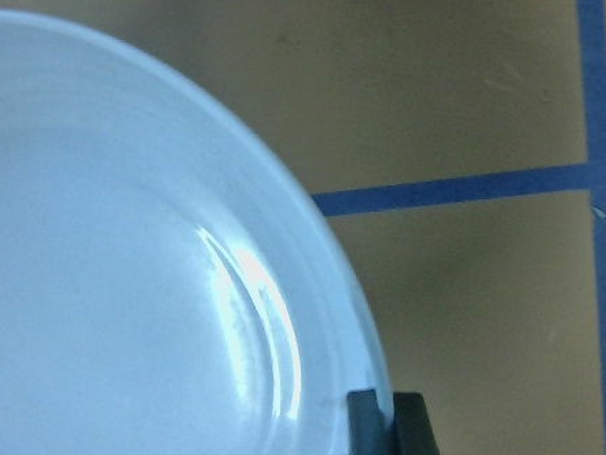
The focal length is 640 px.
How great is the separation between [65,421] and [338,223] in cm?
11.9

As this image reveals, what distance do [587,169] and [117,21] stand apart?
0.619 ft

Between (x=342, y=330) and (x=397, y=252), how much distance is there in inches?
3.35

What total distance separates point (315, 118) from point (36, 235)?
0.355 feet

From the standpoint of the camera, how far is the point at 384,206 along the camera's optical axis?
9.90 inches

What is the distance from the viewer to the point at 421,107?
239 millimetres

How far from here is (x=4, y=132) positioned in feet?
0.598

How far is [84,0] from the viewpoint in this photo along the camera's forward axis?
24.8 cm

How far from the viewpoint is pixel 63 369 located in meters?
0.202

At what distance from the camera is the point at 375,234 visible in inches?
10.04

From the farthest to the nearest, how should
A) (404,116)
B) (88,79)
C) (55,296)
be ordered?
(404,116)
(55,296)
(88,79)

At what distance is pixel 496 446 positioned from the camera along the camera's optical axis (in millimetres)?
271

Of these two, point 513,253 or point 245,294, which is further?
point 513,253

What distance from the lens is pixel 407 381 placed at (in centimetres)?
26.9

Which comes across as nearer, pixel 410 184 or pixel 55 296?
pixel 55 296

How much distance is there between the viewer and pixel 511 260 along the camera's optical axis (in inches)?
9.80

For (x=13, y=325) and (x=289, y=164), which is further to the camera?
(x=289, y=164)

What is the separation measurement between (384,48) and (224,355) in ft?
0.410

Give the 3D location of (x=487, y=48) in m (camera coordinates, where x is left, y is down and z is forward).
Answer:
(-0.068, -0.066, 0.229)

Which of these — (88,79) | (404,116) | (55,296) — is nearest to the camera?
(88,79)

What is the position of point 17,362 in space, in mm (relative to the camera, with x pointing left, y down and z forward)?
(88, 41, 204)

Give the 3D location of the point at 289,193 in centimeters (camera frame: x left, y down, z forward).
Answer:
(0.4, -0.9, 17.1)

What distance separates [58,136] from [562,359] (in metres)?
0.205
